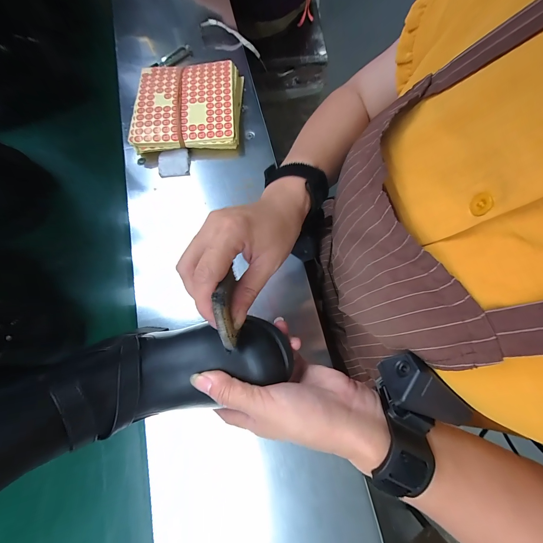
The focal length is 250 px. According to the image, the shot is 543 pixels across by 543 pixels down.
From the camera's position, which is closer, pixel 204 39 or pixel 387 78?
pixel 387 78

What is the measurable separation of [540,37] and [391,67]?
0.554 feet

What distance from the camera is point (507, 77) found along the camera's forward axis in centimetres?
14.7

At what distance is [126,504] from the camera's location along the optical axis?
31.1 cm

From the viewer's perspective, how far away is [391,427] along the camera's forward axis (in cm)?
18.0

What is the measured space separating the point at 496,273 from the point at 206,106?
44.4 centimetres

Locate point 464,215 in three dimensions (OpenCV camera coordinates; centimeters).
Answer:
(12.0, -3.5, 15.9)

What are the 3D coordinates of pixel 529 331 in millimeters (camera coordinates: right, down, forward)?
(127, 30, 125)

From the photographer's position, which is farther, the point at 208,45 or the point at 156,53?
the point at 156,53

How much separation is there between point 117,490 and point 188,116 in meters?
0.529

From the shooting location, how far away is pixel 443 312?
15.6 centimetres

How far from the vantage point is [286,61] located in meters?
0.749

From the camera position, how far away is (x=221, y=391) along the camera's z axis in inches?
7.39

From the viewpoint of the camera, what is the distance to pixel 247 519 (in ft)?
0.975

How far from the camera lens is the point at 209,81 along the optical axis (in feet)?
1.406

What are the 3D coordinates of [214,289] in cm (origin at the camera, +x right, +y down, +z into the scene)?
(-3.9, 1.3, 17.5)

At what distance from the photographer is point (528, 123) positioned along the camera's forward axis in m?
0.136

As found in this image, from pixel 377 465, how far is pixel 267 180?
257 mm

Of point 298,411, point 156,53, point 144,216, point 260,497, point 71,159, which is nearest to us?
point 298,411

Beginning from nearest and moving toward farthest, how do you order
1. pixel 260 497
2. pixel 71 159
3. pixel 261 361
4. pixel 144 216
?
1. pixel 261 361
2. pixel 260 497
3. pixel 71 159
4. pixel 144 216

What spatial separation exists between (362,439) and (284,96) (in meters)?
0.955

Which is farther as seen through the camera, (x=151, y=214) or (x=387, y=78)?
(x=151, y=214)

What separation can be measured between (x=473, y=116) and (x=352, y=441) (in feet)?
0.728
